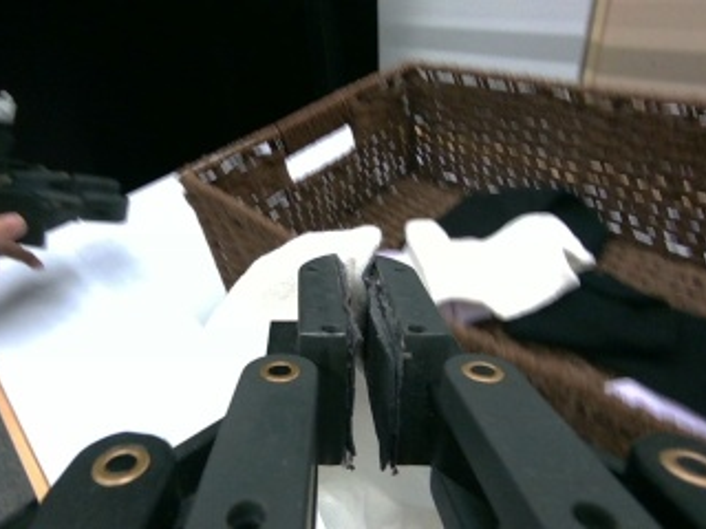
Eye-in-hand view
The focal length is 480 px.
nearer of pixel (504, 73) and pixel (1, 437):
Pixel (504, 73)
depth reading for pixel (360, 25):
1.58 metres
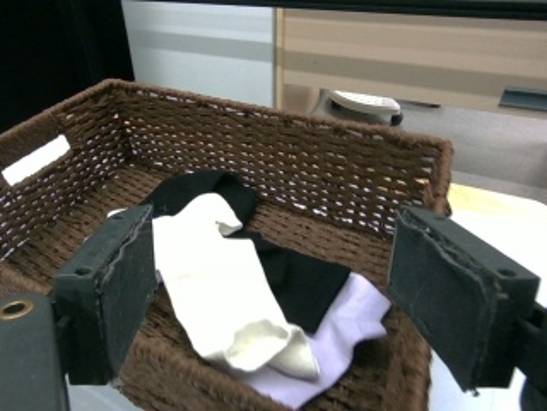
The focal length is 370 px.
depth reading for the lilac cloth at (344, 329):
0.29 metres
